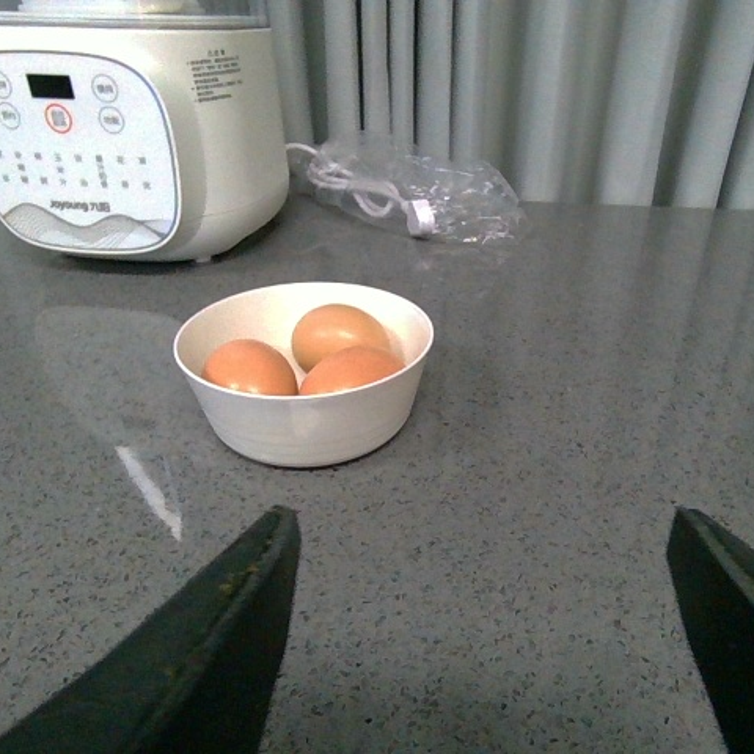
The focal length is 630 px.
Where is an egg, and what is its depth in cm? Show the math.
Position in the image: (244, 365)
Edges: (207, 358), (294, 373)
Size in the image = sqrt((294 - 207)^2 + (373 - 358)^2) = 88 px
True size: about 4.0 cm
Depth = focal length * true size / size in the image = 630 * 4.0 / 88 = 28.6 cm
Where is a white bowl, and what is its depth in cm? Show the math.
Position in the image: (280, 431)
Edges: (189, 382), (421, 367)
Size in the image = sqrt((421 - 189)^2 + (382 - 367)^2) = 232 px
True size: about 9.7 cm
Depth = focal length * true size / size in the image = 630 * 9.7 / 232 = 26.3 cm
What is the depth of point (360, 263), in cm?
51.4
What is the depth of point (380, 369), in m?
0.277
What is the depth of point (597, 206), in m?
0.681
